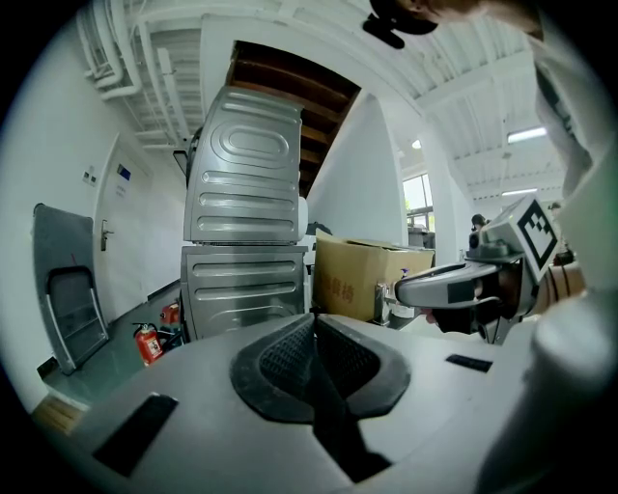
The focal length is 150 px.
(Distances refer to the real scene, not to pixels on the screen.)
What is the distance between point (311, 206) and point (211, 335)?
77.87 inches

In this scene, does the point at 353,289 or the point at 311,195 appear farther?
the point at 311,195

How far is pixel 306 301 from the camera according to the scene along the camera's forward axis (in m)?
0.66

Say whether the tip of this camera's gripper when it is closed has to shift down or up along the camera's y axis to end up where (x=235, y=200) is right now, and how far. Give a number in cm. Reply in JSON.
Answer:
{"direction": "up", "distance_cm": 22.6}

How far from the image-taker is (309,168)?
181.1 cm

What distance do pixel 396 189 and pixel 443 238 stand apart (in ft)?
2.97

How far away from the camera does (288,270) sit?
24.16 inches

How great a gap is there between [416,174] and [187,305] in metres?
7.61

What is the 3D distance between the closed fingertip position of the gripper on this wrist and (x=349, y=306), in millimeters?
605

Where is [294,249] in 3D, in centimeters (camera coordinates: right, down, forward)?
(-7.6, 2.1, 62.8)

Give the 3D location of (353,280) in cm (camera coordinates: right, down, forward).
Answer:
(18.9, 16.0, 62.9)

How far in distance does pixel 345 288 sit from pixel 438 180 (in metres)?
1.70

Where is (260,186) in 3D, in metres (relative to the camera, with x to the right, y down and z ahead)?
(-0.212, -0.241, 0.561)

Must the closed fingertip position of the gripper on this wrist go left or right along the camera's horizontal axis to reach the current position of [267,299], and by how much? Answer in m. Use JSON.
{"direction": "left", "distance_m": 0.188}

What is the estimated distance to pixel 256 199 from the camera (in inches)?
21.80

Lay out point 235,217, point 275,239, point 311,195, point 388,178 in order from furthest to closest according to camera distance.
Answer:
1. point 311,195
2. point 388,178
3. point 275,239
4. point 235,217

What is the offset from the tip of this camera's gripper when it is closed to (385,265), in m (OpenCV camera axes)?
(0.280, 0.029, 0.419)

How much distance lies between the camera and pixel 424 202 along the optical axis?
18.396 feet

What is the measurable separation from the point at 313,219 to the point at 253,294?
1.68 metres

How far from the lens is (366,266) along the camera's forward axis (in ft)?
1.91

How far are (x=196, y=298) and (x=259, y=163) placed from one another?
23.43 inches

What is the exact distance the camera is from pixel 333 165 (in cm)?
167.6

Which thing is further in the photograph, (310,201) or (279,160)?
(310,201)

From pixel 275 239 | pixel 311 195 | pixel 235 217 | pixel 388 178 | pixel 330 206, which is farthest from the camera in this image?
pixel 311 195

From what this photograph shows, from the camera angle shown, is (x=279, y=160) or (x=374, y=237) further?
(x=374, y=237)

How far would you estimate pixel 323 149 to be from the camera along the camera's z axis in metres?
1.60

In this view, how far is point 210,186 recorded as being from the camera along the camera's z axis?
0.47 m
